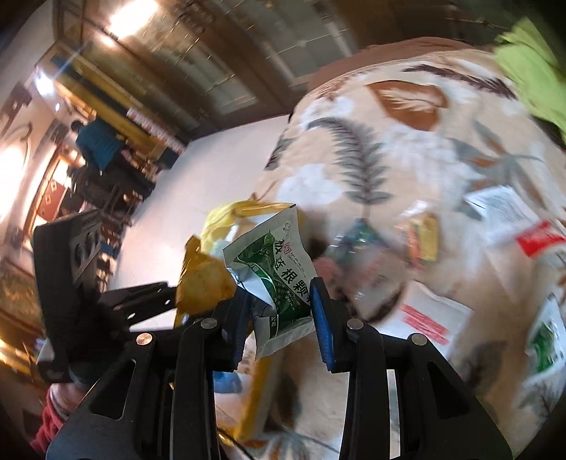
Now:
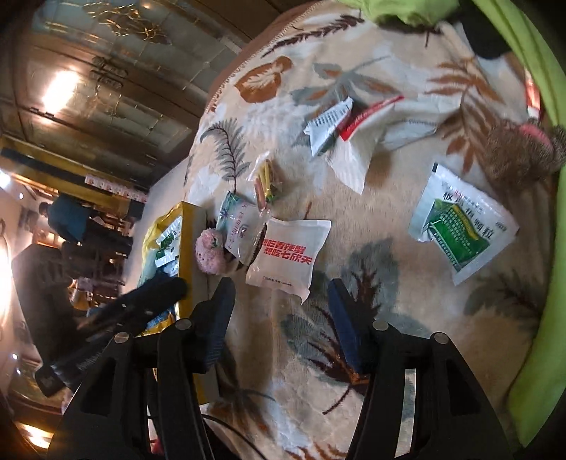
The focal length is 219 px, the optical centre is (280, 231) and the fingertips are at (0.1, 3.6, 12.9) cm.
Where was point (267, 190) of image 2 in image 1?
[430, 251]
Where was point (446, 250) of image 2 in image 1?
[536, 365]
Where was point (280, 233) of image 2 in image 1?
[426, 305]
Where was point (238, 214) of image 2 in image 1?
[375, 259]
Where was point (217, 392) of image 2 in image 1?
[260, 429]
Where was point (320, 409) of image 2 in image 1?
out of view
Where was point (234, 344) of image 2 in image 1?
[306, 390]
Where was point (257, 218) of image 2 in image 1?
[397, 273]
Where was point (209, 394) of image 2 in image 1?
[250, 430]
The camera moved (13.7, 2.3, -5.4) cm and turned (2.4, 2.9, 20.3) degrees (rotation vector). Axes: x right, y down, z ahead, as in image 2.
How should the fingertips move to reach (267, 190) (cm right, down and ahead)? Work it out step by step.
Match in image 1: (430, 251)
Lens distortion: too large to triangulate
Depth by eye ~ 22.0 cm
Right of the camera = (x - centre x) * depth / focal length = (267 - 280) * 22.0 / 219 = -1.3 cm
Down from the camera = (y - centre y) * depth / focal length = (190 - 231) * 22.0 / 219 = -4.1 cm
Offset = (right, down, depth) - fingertips = (-1.3, -4.1, 22.0) - (0.1, 3.6, 12.9) = (-1.4, -7.7, 9.1) cm
Between the fingers? no
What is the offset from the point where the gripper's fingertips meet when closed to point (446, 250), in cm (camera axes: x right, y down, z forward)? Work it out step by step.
Match in image 1: (536, 365)
Lens distortion: too large to triangulate
Depth by eye ~ 11.2 cm
Right of the camera ~ 10.8 cm
Down from the camera ~ 1.2 cm
Offset = (right, down, depth) - fingertips = (10.8, 1.2, 11.2) - (0.1, 3.6, 12.9) = (10.7, -2.4, -1.7) cm
Between the fingers? no
